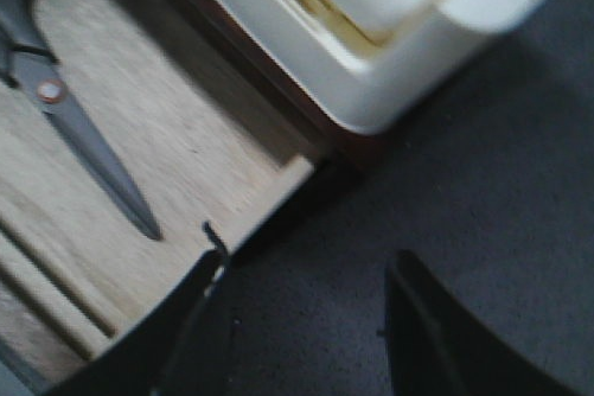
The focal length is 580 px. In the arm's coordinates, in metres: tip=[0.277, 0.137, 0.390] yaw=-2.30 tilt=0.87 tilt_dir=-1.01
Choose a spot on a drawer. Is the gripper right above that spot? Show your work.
Drawer: pixel (259, 205)
Going straight down, the gripper lands at: (186, 387)
Error right in the image ≈ 0.007 m
Error up in the image ≈ 0.053 m
Image right, in the arm's axes = (cos(yaw), sin(yaw)) = (cos(-2.30), sin(-2.30)) = (-0.666, -0.746)
Image up, in the arm's axes = (-sin(yaw), cos(yaw)) = (0.746, -0.666)
Move = error right × image right + error up × image up = 0.007 × (-0.666, -0.746) + 0.053 × (0.746, -0.666) = (0.035, -0.041) m
Target = tip + move = (0.277, 0.137) + (0.035, -0.041) = (0.312, 0.096) m
Length of the move = √(0.035² + (-0.041)²) = 0.054 m
Lined up (within 0.02 m)? 0.054 ≥ 0.02, so no
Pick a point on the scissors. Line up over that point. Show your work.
Scissors: pixel (44, 90)
Going straight down, the gripper lands at: (186, 387)
Error right in the image ≈ -0.082 m
Error up in the image ≈ 0.112 m
Image right, in the arm's axes = (cos(yaw), sin(yaw)) = (cos(-2.30), sin(-2.30)) = (-0.666, -0.746)
Image up, in the arm's axes = (-sin(yaw), cos(yaw)) = (0.746, -0.666)
Move = error right × image right + error up × image up = -0.082 × (-0.666, -0.746) + 0.112 × (0.746, -0.666) = (0.138, -0.013) m
Target = tip + move = (0.277, 0.137) + (0.138, -0.013) = (0.415, 0.124) m
Length of the move = √(0.138² + (-0.013)²) = 0.139 m
Lined up already (within 0.02 m)? 0.139 ≥ 0.02, so no
